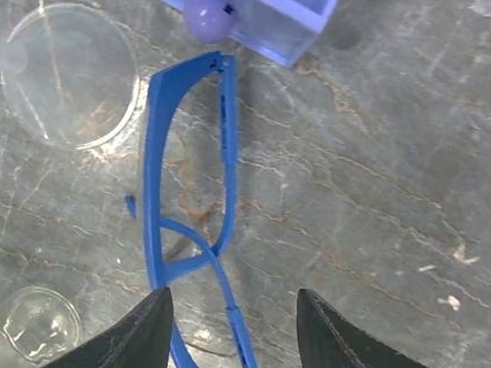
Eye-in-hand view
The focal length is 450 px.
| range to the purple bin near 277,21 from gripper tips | 9 centimeters |
